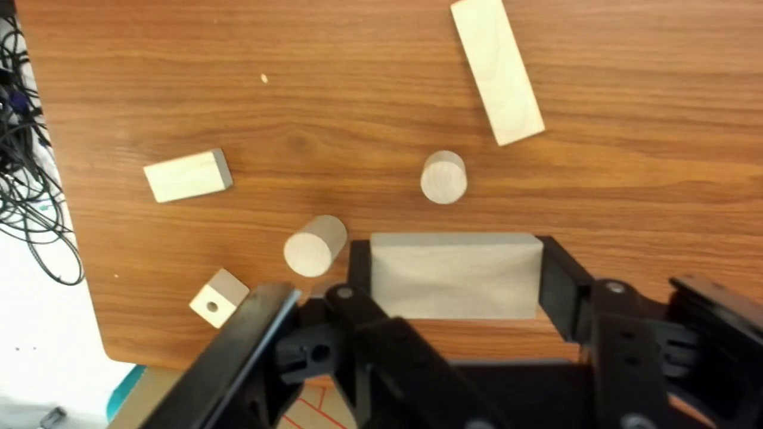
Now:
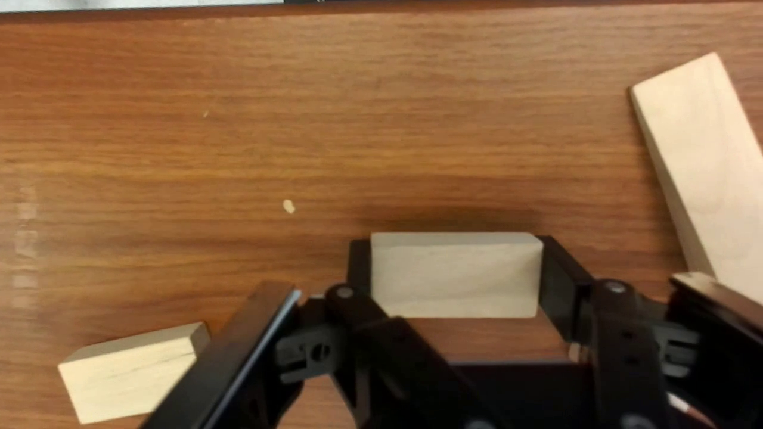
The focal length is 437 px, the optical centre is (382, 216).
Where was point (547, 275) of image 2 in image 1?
on the gripper
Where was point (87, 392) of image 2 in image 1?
[157, 185]
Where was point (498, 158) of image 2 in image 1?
[380, 49]
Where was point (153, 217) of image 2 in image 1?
[189, 84]
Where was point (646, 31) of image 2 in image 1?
out of view
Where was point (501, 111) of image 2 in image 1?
[380, 20]
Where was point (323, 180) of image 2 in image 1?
[283, 62]
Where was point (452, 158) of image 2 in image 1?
[354, 49]
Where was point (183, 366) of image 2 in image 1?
[209, 170]
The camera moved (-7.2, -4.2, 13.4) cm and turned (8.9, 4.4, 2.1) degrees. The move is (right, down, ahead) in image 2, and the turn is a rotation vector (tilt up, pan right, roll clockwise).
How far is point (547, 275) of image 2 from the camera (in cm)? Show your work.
In image 1: it moves with the camera, so can't triangulate
Depth by eye: about 15.0 cm
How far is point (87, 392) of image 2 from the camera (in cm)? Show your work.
In image 1: (157, 185)
Lens distortion: small
Corrected for the turn = (157, 185) rotated by (-8.9, -4.4, -2.1) degrees = (112, 262)
Parallax in y = 262 - 392 = -130 px
Pixels from centre = 262 - 216 = 46 px
Depth = (focal length * move down - pixels from centre * move ahead) / parallax = (437 * (-4.2) - 46 * 13.4) / (-130) = (-1835.4 - 616.4) / (-130) = -2451.8 / (-130) = 18.9 cm
